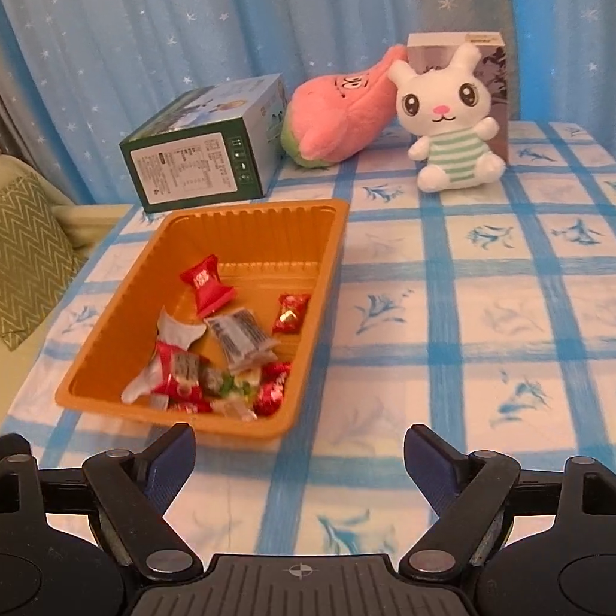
**Suppose you skip the silver-grey packet near (237, 337) except when it is farther from the camera than the pink plush near (339, 111). Do you skip the silver-grey packet near (237, 337)?
(1) yes
(2) no**
(1) yes

**Sliding a ruler held flat across the picture from its bottom edge upward, which of the silver-grey packet near (237, 337) or the pink plush near (339, 111) does the ruler reach first?
(1) the silver-grey packet
(2) the pink plush**
(1) the silver-grey packet

**Which way does the green carton near (205, 159) travel if it's shoved inward, toward the photo's middle, right or left?
(1) left
(2) right**
(2) right

**When the wrist drifts left in the image from above the white bunny plush near (451, 120), is it going away from or toward the silver-grey packet near (237, 337)?
(1) away from
(2) toward**
(2) toward

**Bucketing x into two bins where bin 0 is the left half, which does the part of the green carton near (205, 159) fall in, column 0 or column 1?
(1) column 0
(2) column 1**
(1) column 0

**For someone looking through this camera's viewfinder, is the orange plastic tray near (103, 330) on their left or right?
(1) right
(2) left**
(2) left

